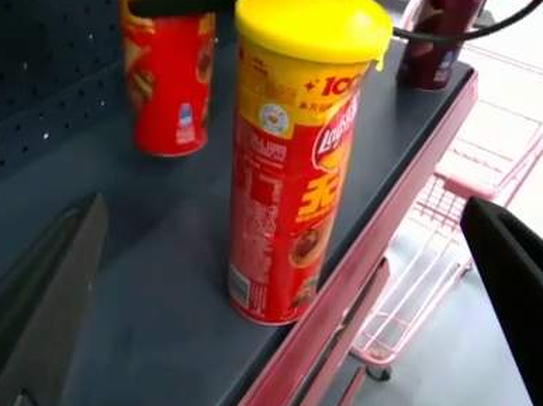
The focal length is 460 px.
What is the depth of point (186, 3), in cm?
30.7
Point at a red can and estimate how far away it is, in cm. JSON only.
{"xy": [166, 42], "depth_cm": 32.9}
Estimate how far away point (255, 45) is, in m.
0.202
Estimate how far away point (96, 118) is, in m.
0.494
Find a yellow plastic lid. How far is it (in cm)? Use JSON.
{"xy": [311, 20], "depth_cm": 20.6}
